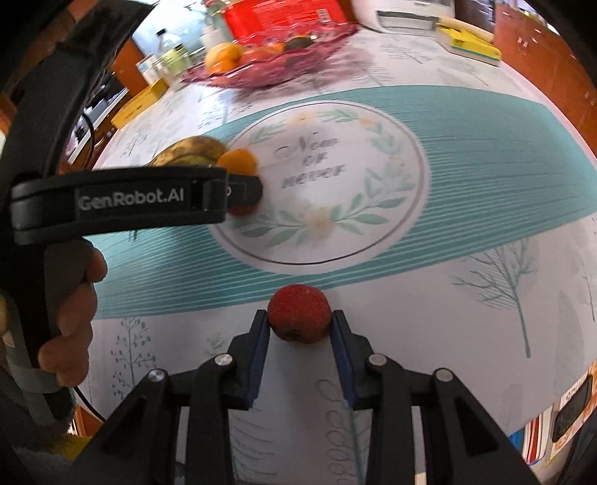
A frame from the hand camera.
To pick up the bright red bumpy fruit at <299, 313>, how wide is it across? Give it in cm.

3.2cm

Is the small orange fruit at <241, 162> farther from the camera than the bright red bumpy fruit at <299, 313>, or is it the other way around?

the small orange fruit

